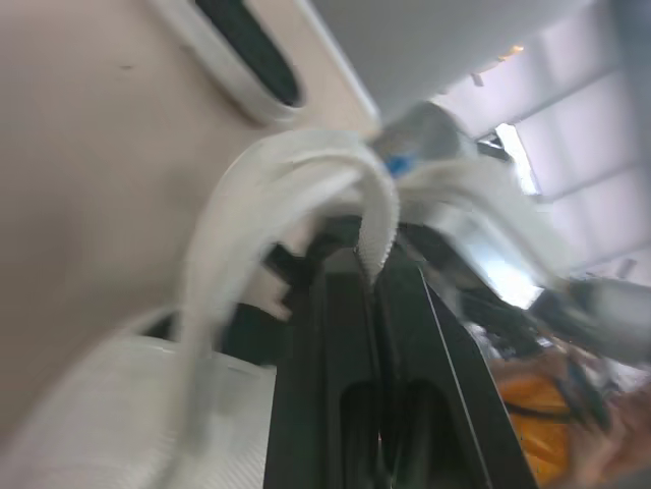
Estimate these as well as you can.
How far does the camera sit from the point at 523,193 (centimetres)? 11.3 cm
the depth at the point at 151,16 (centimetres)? 23.3 cm
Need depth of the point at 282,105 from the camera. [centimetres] 29.2 cm
